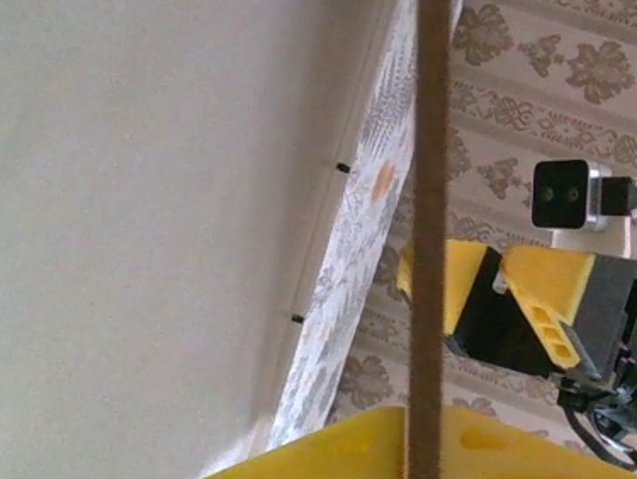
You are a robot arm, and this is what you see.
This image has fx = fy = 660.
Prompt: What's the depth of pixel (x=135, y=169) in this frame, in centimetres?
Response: around 19.2 centimetres

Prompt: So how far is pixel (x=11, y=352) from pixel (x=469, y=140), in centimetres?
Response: around 61.2 centimetres

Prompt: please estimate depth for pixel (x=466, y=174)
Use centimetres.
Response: around 72.4 centimetres

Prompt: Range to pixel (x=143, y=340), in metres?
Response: around 0.239 metres

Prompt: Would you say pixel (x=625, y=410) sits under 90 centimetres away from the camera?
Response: yes

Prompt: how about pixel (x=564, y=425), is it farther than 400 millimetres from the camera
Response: yes

